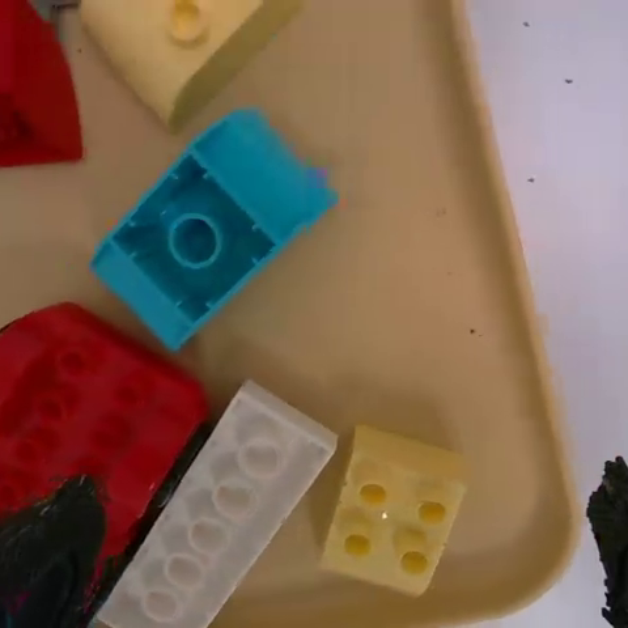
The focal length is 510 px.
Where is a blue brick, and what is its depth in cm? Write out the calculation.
Position in the image: (216, 223)
Endpoints: (128, 304), (288, 148)
Size in the image = √((288 - 128)² + (304 - 148)²) = 223 px
Real size ≈ 5.8 cm
Distance from the camera = focal length × real size / size in the image = 510 × 5.8 / 223 = 13.3 cm
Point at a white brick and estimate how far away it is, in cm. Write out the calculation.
Position in the image: (216, 517)
Endpoints: (168, 502), (257, 559)
Size in the image = √((257 - 168)² + (559 - 502)²) = 106 px
Real size ≈ 3.3 cm
Distance from the camera = focal length × real size / size in the image = 510 × 3.3 / 106 = 15.9 cm
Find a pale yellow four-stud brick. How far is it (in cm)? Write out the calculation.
Position in the image: (395, 512)
Endpoints: (372, 583), (415, 441)
Size in the image = √((415 - 372)² + (583 - 441)²) = 148 px
Real size ≈ 4.3 cm
Distance from the camera = focal length × real size / size in the image = 510 × 4.3 / 148 = 14.8 cm
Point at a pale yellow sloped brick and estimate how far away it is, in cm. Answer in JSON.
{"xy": [203, 39], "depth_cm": 11.7}
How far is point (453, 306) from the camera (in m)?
0.146
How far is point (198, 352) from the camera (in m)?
0.157
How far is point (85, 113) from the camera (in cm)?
14.3
